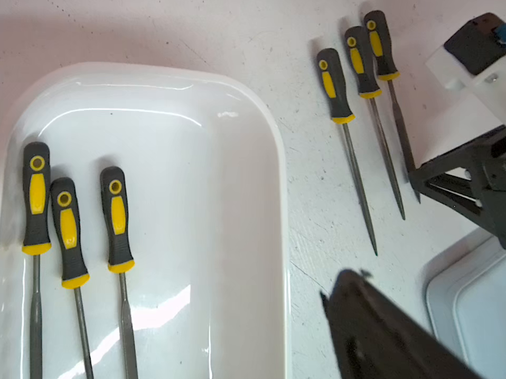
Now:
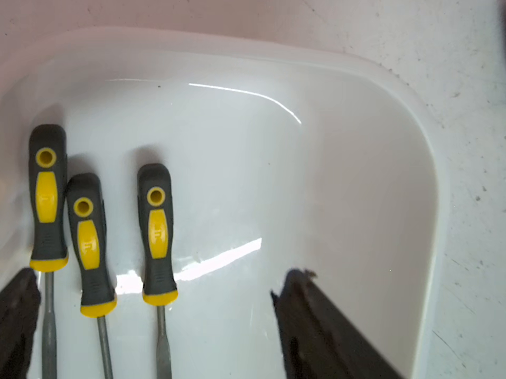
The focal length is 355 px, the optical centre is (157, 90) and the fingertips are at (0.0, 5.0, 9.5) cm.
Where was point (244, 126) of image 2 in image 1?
[169, 137]
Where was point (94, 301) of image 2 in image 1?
[73, 275]
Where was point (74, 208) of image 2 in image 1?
[57, 200]
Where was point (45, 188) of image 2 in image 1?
[36, 187]
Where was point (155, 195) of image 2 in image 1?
[114, 186]
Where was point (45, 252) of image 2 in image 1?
[34, 238]
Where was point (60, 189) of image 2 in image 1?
[47, 187]
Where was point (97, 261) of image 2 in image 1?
[75, 241]
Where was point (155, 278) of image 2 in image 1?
[117, 251]
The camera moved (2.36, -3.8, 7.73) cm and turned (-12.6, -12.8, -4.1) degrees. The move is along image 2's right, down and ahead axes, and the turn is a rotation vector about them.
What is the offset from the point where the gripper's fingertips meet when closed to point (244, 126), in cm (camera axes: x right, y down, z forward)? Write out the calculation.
In image 1: (169, 137)
Lens distortion: small
Without the rotation = (169, 137) rotated by (12.6, 12.8, 4.1) degrees = (250, 62)
Shift in y = 62 - 126 = -64 px
Pixels from centre = 62 - 90 = -28 px
Depth = (focal length × move down - pixels from centre × move ahead) / shift = (355 × (-3.8) - (-28) × 7.73) / (-64) = (-1349 - (-216.44)) / (-64) = -1132.56 / (-64) = 17.7 cm
Right of the camera = (x - centre x) × depth / focal length = (244 - 157) × 17.7 / 355 = 4.3 cm
Down from the camera = (y - centre y) × depth / focal length = (126 - 90) × 17.7 / 355 = 1.8 cm
Offset = (right, down, depth) - fingertips = (4.3, 1.8, 17.7) - (0.0, 5.0, 9.5) = (4.3, -3.2, 8.2) cm
Would the fingertips close on that exact spot? no
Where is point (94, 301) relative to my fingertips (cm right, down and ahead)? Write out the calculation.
In image 1: (73, 275)
Lens distortion: small
Without the rotation = (73, 275) rotated by (12.6, 12.8, 4.1) degrees = (149, 178)
Shift in y = 178 - 301 = -123 px
Pixels from centre = 178 - 90 = 88 px
Depth = (focal length × move down - pixels from centre × move ahead) / shift = (355 × (-3.8) - 88 × 7.73) / (-123) = (-1349 - 680.24) / (-123) = -2029.24 / (-123) = 16.5 cm
Right of the camera ≈ -2.9 cm
Down from the camera ≈ 9.2 cm
Offset = (right, down, depth) - fingertips = (-2.9, 9.2, 16.5) - (0.0, 5.0, 9.5) = (-2.9, 4.2, 7.0) cm
Would the fingertips close on that exact spot? no
